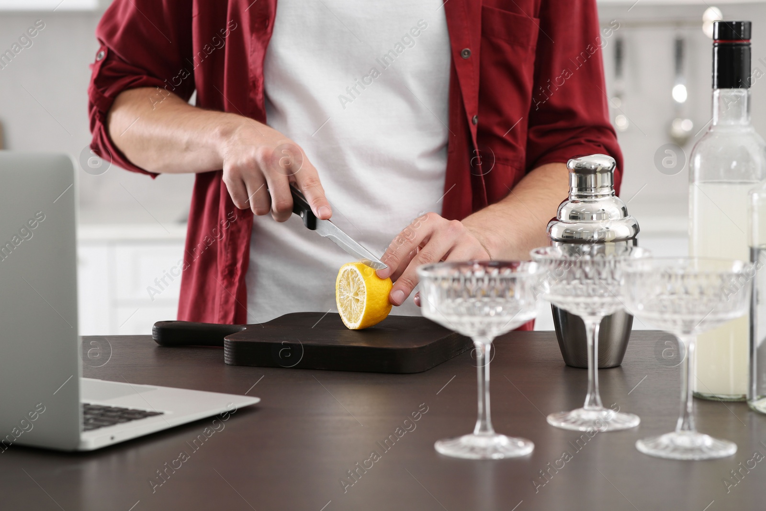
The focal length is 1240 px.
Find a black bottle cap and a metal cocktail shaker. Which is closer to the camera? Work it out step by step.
Black bottle cap: pixel (731, 54), depth ≈ 104.6 cm
Metal cocktail shaker: pixel (601, 229), depth ≈ 116.1 cm
Compare the depths: 104.6 < 116.1
Closer to the camera: black bottle cap
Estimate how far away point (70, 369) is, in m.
0.93
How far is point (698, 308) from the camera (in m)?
0.92
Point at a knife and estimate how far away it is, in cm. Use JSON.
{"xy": [332, 231], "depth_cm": 140.0}
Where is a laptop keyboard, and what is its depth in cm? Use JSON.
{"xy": [111, 415], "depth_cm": 100.2}
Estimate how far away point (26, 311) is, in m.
0.93
